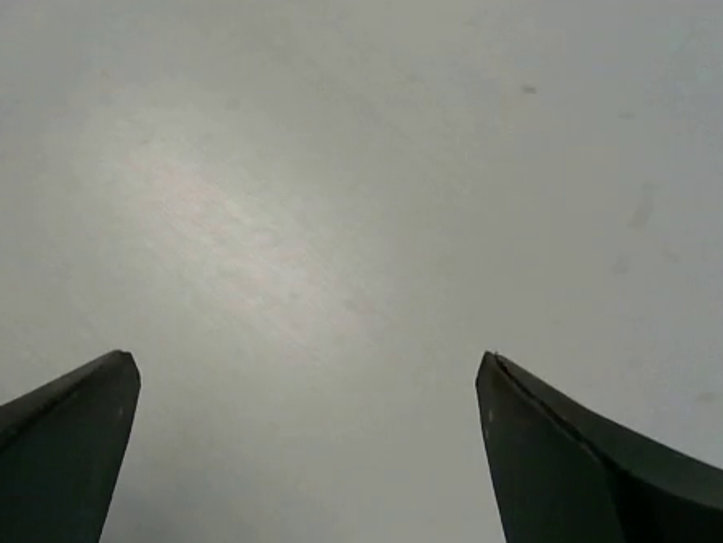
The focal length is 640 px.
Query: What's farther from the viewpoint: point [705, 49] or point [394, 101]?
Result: Of point [705, 49] and point [394, 101], the one sitting further away is point [705, 49].
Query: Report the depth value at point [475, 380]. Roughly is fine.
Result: The camera sees point [475, 380] at a depth of 37 cm.
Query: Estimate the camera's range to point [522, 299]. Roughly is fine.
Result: The distance between the lens and point [522, 299] is 39 cm.
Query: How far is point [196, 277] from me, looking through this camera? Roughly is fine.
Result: Point [196, 277] lies at roughly 34 cm from the camera.
